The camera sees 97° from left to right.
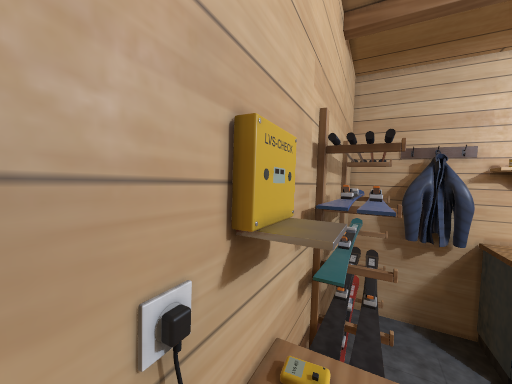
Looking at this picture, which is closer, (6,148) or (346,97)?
(6,148)

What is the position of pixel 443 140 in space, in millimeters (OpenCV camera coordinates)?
(1716, -471, 2067)

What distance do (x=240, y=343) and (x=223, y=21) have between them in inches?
25.22

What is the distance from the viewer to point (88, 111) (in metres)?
0.217

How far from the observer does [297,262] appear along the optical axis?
85.7cm

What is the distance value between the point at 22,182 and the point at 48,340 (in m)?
0.139

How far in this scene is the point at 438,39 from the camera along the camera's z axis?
68.72 inches

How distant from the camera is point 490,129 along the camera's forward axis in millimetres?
1919

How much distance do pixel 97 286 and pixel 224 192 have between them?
235 millimetres

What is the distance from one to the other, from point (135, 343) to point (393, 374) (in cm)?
209.3

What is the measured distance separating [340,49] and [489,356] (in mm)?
2592

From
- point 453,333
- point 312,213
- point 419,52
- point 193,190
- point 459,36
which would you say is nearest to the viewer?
point 193,190

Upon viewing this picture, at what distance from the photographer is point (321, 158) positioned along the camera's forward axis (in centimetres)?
103.8

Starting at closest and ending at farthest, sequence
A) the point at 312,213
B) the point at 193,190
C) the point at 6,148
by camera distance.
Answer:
the point at 6,148 < the point at 193,190 < the point at 312,213

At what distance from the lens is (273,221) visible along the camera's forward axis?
1.640 feet

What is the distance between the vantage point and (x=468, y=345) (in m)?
1.947

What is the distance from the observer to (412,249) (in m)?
2.200

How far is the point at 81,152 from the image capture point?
213 mm

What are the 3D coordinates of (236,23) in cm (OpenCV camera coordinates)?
(-3.7, -31.7, 42.5)

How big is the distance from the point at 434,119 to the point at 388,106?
1.351ft

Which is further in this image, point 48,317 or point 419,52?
point 419,52

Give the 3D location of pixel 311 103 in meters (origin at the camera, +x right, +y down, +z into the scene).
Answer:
(0.225, -0.359, 0.917)

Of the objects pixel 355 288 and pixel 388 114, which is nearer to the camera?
pixel 355 288
